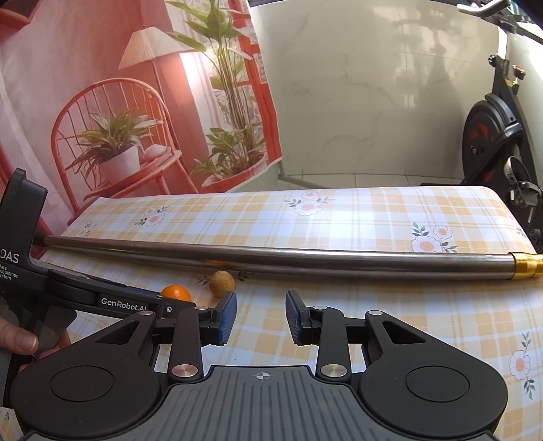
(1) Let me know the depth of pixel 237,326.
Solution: About 23.2 cm
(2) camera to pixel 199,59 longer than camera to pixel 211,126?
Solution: Nope
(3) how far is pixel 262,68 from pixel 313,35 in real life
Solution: About 30.8 cm
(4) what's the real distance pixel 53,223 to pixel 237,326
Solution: About 72.5 cm
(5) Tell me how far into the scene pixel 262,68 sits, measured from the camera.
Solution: About 92.3 cm
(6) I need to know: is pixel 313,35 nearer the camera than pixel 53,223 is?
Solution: Nope
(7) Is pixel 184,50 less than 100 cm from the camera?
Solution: Yep
